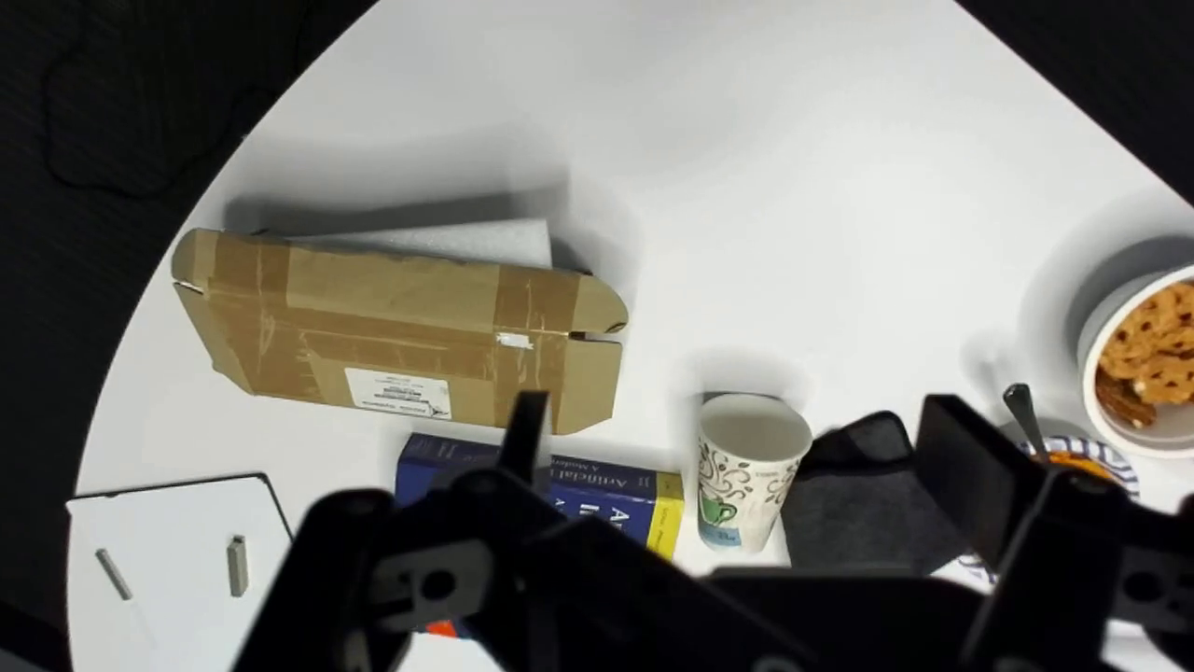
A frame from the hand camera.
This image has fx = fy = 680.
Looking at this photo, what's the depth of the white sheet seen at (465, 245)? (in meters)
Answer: about 0.460 m
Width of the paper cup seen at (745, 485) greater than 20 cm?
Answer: no
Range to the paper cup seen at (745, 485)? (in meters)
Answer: about 0.518 m
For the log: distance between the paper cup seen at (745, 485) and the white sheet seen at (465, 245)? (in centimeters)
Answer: about 27.2 cm
